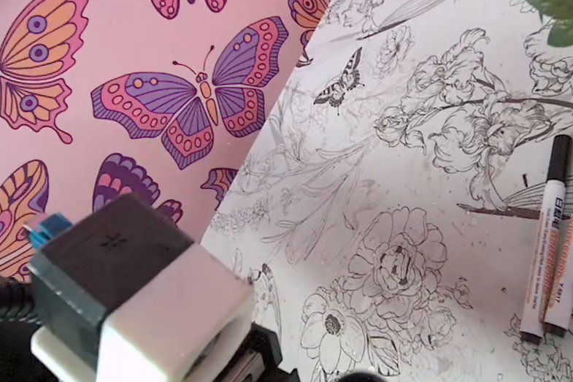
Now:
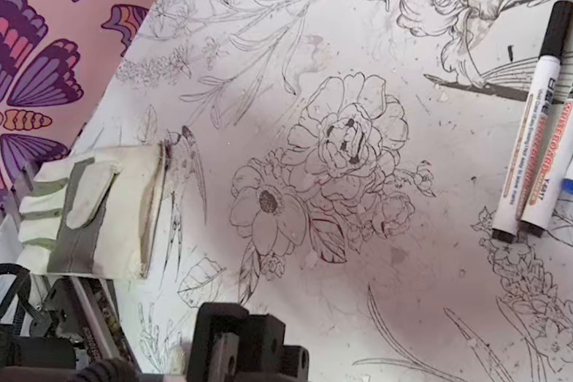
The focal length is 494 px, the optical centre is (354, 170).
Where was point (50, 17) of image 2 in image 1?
[162, 183]
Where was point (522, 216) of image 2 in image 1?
[544, 318]
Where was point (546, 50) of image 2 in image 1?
[551, 175]
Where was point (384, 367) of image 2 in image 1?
out of view
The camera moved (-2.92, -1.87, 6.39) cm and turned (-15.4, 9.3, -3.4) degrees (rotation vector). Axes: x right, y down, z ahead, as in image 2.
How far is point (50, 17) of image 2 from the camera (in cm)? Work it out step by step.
Same point in image 1: (162, 183)
Lens distortion: small, but non-square pixels can throw off triangulation
Depth ≈ 59.5 cm
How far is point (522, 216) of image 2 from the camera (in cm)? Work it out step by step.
Same point in image 1: (544, 318)
Lens distortion: small, but non-square pixels can throw off triangulation
Depth ≈ 27.4 cm
